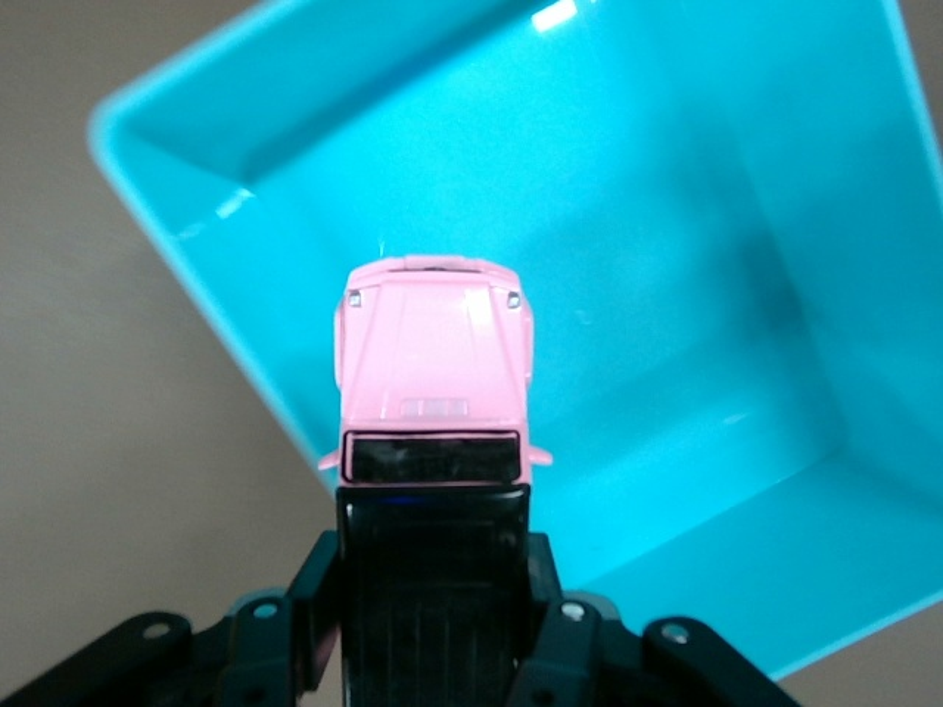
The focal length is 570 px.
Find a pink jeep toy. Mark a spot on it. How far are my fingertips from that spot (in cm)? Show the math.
Where the fingertips would meet: at (437, 563), depth: about 16.4 cm
Pink jeep toy: at (433, 330), depth: about 14.5 cm
Forward = object depth - fingertip depth = 14.5 - 16.4 = -1.9 cm
Right of the fingertips: about 0.0 cm
Down from the fingertips: about -6.6 cm
Distance = sqrt(forward^2 + right^2 + down^2) = sqrt((-1.9)^2 + 0.0^2 + (-6.6)^2) = 6.9 cm
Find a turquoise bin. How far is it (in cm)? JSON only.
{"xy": [705, 180], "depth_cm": 27.6}
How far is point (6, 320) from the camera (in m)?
0.274
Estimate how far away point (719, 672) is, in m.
0.097
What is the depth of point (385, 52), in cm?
25.1
